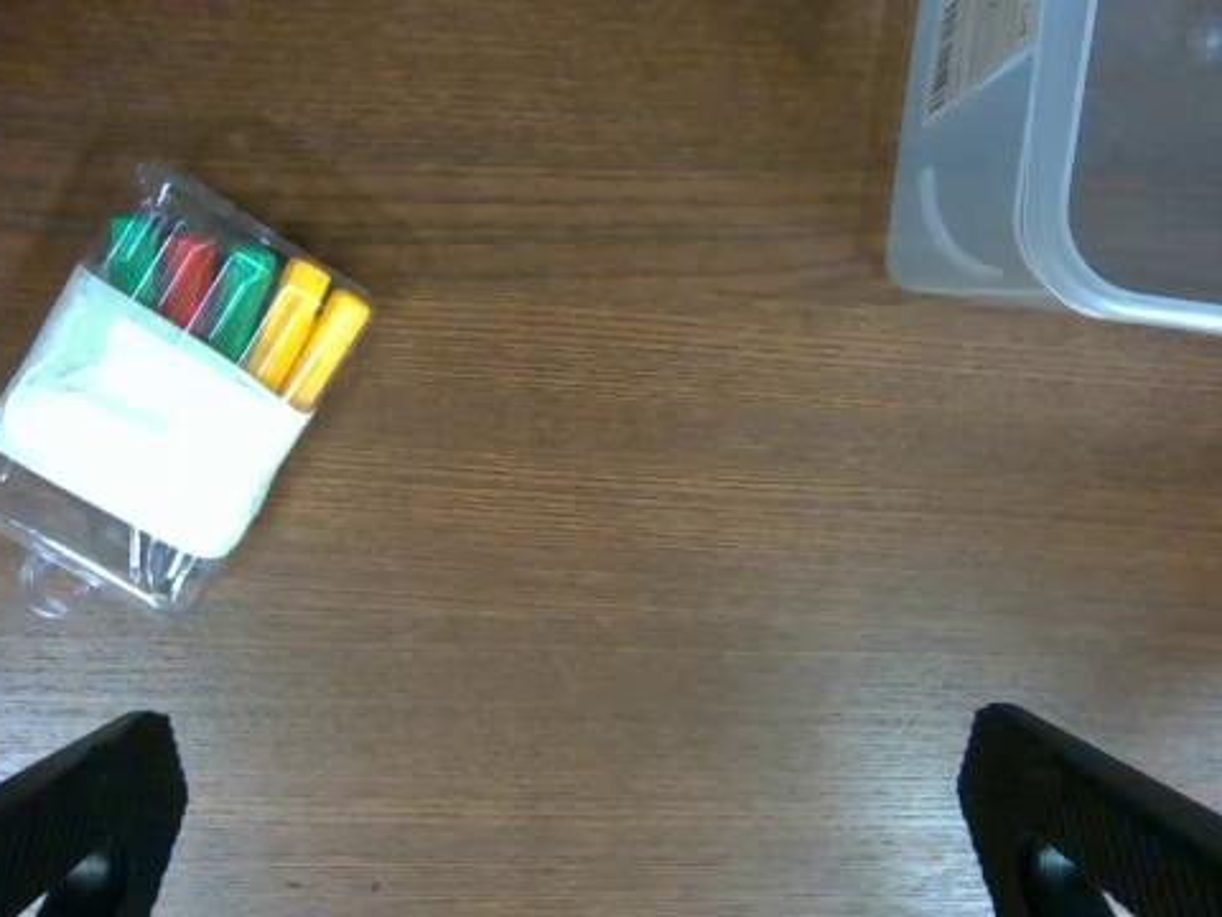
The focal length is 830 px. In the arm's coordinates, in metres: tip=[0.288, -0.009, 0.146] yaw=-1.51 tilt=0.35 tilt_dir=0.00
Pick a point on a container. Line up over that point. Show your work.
Container: at (154, 411)
Spot straight below the gripper: (563, 515)
Gap right in the picture ~ -0.107 m
Gap up in the picture ~ 0.033 m
Picture right, in the arm's axes = (cos(yaw), sin(yaw)) = (cos(-1.51), sin(-1.51)) = (0.061, -0.998)
Picture up, in the arm's axes = (-sin(yaw), cos(yaw)) = (0.998, 0.061)
Move = gap right * picture right + gap up * picture up = -0.107 * (0.061, -0.998) + 0.033 * (0.998, 0.061) = (0.026, 0.109) m
Goal = tip + move = (0.288, -0.009) + (0.026, 0.109) = (0.314, 0.100) m
Distance to move = sqrt(0.026**2 + 0.109**2) = 0.112 m
Lined up before moving (within 0.02 m)? 0.112 >= 0.02, so no
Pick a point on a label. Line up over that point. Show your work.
Label: at (968, 39)
Spot straight below the gripper: (563, 515)
Gap right in the picture ~ 0.102 m
Gap up in the picture ~ 0.128 m
Picture right, in the arm's axes = (cos(yaw), sin(yaw)) = (cos(-1.51), sin(-1.51)) = (0.061, -0.998)
Picture up, in the arm's axes = (-sin(yaw), cos(yaw)) = (0.998, 0.061)
Move = gap right * picture right + gap up * picture up = 0.102 * (0.061, -0.998) + 0.128 * (0.998, 0.061) = (0.134, -0.094) m
Goal = tip + move = (0.288, -0.009) + (0.134, -0.094) = (0.422, -0.103) m
Distance to move = sqrt(0.134**2 + (-0.094)**2) = 0.164 m
Lined up before moving (within 0.02 m)? 0.164 >= 0.02, so no
